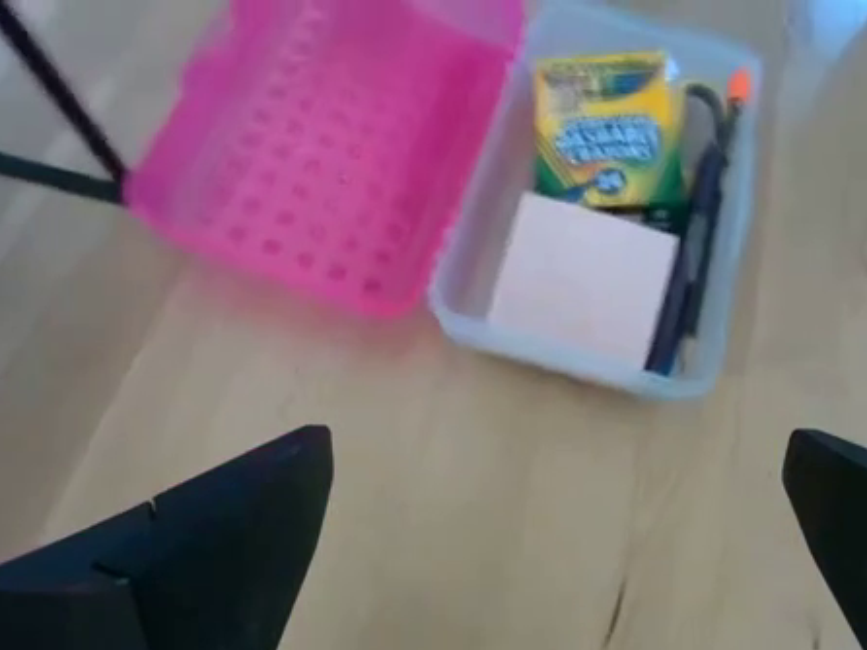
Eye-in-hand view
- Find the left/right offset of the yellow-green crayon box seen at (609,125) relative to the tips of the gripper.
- Right 4.5 centimeters
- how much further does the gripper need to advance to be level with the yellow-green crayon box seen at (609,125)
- 24.3 centimeters
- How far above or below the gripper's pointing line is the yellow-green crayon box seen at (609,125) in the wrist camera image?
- Up 5.7 centimeters
